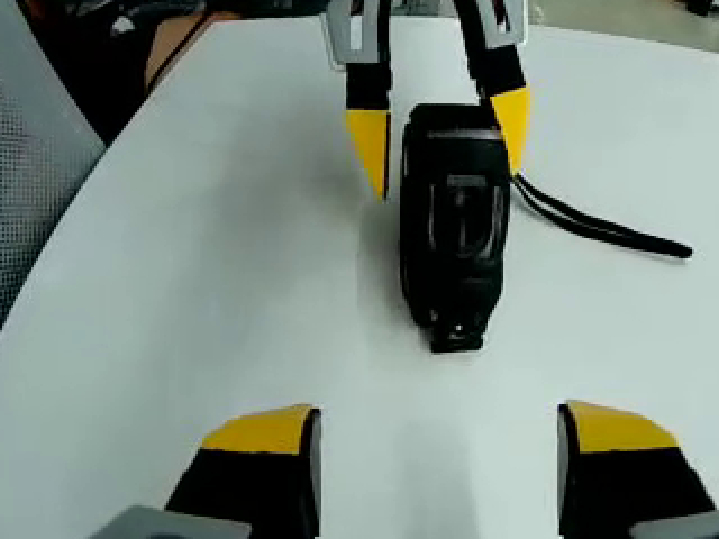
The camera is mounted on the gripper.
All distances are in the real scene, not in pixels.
The point at <466, 522> lies at a distance from the point at <117, 403> of about 0.156 m.
The estimated distance from the point at <120, 423> to the point at <614, 277> is 0.260 m.
The camera's distance to the point at <97, 416> is greater than its distance to the point at <466, 522> by 0.030 m.
The camera is separated from the point at <117, 403> by 0.196 m.
